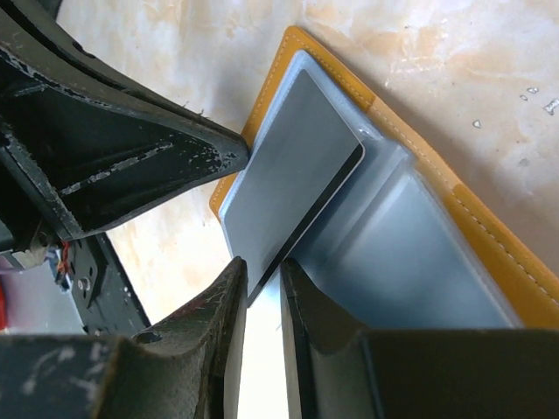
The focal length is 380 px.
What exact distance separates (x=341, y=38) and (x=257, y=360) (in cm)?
16.1

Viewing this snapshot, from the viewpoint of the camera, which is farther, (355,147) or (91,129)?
(91,129)

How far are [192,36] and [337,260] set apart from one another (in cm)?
15.2

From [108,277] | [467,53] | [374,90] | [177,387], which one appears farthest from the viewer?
[108,277]

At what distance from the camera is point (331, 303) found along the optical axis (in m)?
0.096

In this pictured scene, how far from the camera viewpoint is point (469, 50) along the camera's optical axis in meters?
0.113

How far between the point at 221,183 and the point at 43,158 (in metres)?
0.086

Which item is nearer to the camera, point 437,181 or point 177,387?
point 177,387

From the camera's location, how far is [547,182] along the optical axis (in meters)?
0.103

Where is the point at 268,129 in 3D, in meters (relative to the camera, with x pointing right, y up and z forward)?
(-0.005, 0.035, 0.169)

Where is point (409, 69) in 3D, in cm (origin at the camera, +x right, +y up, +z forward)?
(4.3, 4.7, 12.6)

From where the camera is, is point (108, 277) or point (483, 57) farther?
point (108, 277)

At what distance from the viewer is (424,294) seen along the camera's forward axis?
0.117 m

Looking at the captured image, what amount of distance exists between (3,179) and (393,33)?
14.9 cm

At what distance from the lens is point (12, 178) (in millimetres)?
139

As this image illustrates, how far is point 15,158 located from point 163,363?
4.95 inches

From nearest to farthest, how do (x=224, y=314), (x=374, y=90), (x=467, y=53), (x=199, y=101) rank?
(x=224, y=314) < (x=467, y=53) < (x=374, y=90) < (x=199, y=101)

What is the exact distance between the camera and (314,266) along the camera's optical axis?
14.8 centimetres

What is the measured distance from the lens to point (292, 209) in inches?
5.89

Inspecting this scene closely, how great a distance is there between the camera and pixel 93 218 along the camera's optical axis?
16.0 cm

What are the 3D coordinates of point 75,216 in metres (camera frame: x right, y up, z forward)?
(-0.083, -0.003, 0.152)

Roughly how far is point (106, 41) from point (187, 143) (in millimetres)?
188

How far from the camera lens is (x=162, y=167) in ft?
0.540
